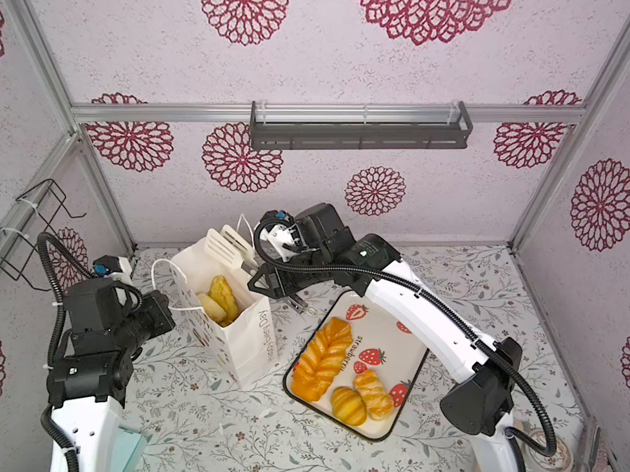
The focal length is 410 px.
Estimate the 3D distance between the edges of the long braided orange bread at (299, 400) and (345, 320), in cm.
22.8
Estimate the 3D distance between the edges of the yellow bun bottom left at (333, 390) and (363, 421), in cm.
8.9
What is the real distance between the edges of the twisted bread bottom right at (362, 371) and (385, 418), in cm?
11.2
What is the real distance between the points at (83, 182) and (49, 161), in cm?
15.9
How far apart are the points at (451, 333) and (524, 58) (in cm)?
69.9
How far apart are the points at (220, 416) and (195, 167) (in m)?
0.634
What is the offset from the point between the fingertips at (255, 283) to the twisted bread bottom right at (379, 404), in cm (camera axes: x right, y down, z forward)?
25.3, 26.0, 10.4
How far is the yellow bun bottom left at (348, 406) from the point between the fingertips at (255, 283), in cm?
33.7
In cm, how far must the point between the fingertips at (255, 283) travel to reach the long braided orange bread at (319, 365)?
29.1
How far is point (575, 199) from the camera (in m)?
1.030
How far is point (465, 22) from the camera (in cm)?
82.0
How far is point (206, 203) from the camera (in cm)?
117.4
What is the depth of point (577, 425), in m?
0.897
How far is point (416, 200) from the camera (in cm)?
117.7
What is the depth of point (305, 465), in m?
0.841
